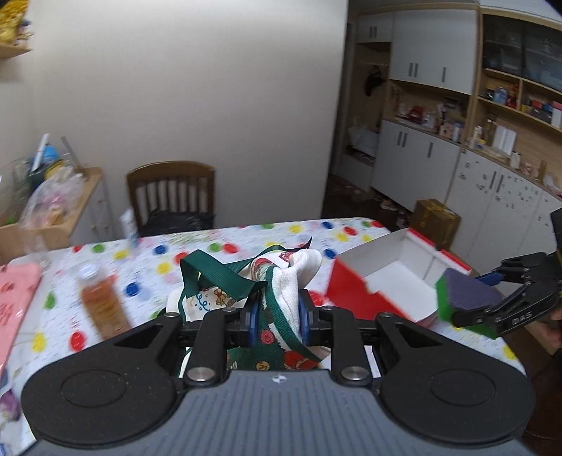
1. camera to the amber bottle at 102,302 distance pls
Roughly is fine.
~0.30 metres
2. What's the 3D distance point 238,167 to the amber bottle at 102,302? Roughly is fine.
~1.14 metres
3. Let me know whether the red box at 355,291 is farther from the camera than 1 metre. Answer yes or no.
no
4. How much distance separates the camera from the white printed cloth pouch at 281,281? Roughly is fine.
~0.13 metres
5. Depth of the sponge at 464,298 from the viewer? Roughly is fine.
~0.23 metres
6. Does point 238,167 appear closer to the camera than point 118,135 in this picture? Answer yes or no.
no
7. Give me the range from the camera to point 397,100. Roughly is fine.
~2.40 metres
